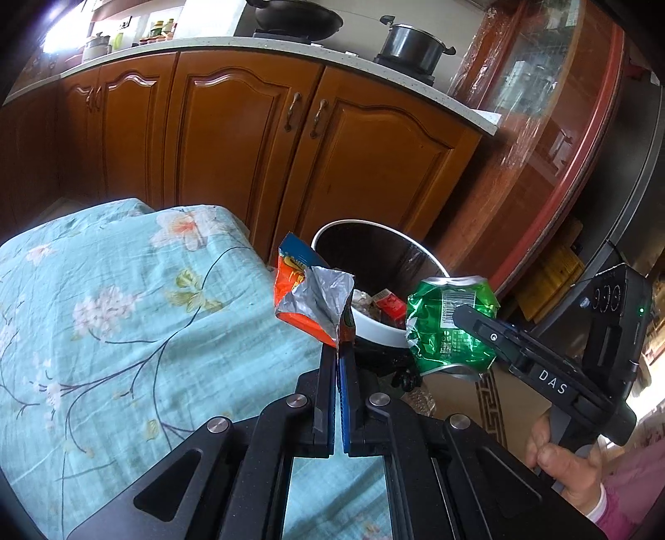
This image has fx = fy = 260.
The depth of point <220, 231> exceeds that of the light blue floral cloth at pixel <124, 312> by 5 inches.
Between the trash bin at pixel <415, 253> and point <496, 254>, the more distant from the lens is point <496, 254>.
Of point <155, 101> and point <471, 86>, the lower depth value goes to point <155, 101>.
